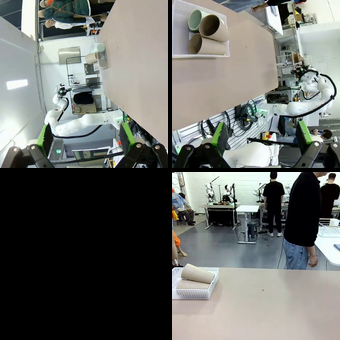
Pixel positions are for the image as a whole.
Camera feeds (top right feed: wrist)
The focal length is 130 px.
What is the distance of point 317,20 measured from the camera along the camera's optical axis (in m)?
4.62

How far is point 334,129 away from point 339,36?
3720 millimetres

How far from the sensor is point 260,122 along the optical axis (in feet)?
3.94

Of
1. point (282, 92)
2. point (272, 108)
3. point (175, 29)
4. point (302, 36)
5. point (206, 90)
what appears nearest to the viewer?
point (175, 29)

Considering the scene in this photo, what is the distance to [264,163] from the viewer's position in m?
0.42

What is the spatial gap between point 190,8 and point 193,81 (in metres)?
0.33

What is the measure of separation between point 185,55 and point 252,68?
533 mm

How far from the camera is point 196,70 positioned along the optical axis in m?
0.48

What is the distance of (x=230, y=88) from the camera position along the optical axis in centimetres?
67.1

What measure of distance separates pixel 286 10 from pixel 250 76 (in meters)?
3.43

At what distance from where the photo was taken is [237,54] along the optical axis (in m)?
0.74

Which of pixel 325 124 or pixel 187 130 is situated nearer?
pixel 187 130

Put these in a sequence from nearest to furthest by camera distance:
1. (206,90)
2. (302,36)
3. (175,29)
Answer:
1. (175,29)
2. (206,90)
3. (302,36)

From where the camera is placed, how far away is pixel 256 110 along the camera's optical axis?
1.16 m

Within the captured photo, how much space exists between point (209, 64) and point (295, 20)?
4.17 metres

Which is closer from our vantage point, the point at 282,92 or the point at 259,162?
the point at 259,162

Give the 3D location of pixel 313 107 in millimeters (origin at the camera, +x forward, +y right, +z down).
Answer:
(988, 485, 194)

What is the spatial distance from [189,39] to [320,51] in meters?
5.55

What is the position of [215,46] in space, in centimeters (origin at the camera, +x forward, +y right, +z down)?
(47.9, -16.3, -15.0)

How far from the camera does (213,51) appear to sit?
47.6cm

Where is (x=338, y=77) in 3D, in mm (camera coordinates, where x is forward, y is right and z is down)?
(4645, 3515, -276)

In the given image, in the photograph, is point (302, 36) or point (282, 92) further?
point (302, 36)

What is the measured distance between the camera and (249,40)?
34.40 inches
